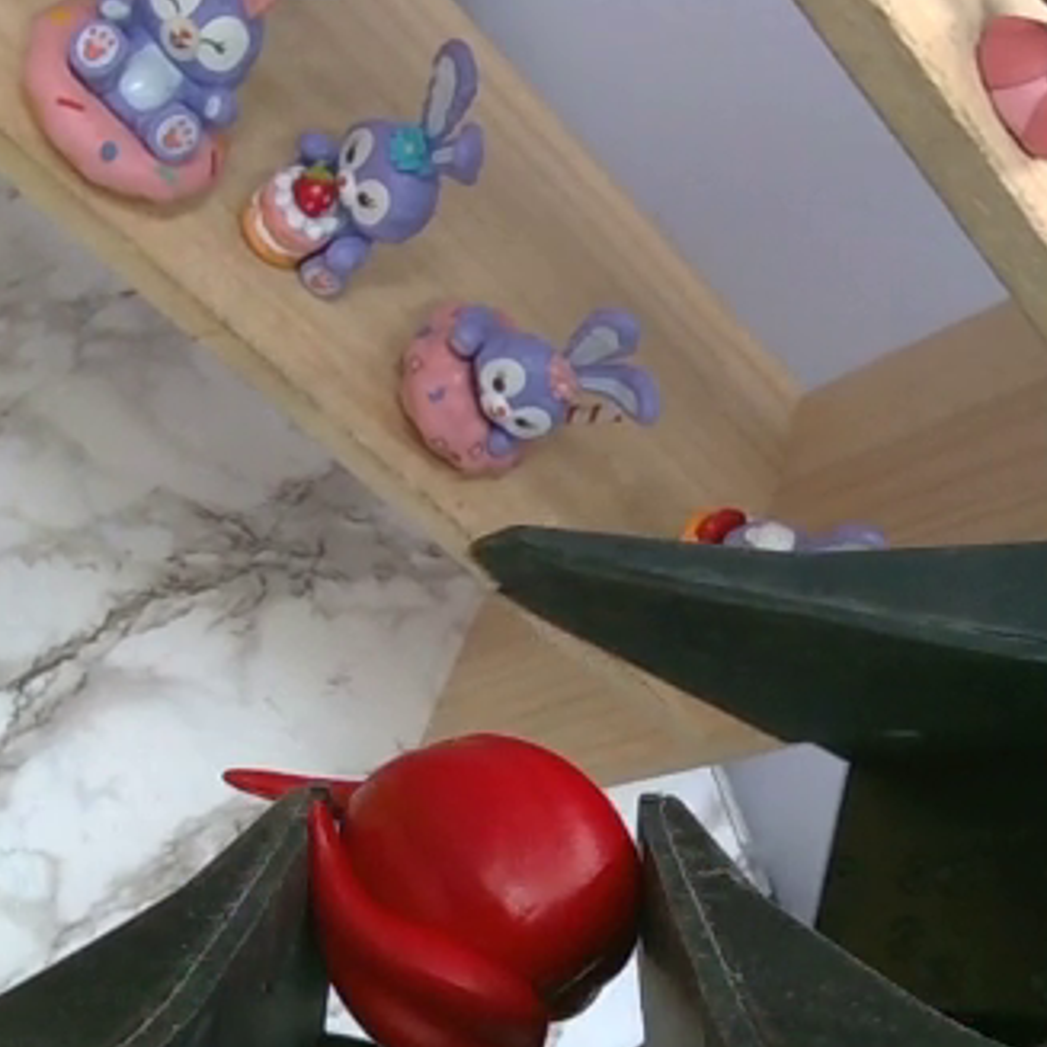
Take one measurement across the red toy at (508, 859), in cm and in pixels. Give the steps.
Actual size ≈ 3.2 cm
Opposite edges: (325, 955), (608, 807)
Size in the image = √((608 − 325)² + (955 − 807)²) = 319 px
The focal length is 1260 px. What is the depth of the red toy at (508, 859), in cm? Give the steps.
Distance from the camera = focal length × actual size ÷ size in the image = 1260 × 3.2 ÷ 319 = 12.6 cm
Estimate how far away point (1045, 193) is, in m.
0.281
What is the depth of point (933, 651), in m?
0.153
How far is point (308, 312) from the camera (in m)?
0.407
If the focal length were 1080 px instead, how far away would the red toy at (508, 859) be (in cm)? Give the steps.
Distance from the camera = focal length × actual size ÷ size in the image = 1080 × 3.2 ÷ 319 = 10.8 cm
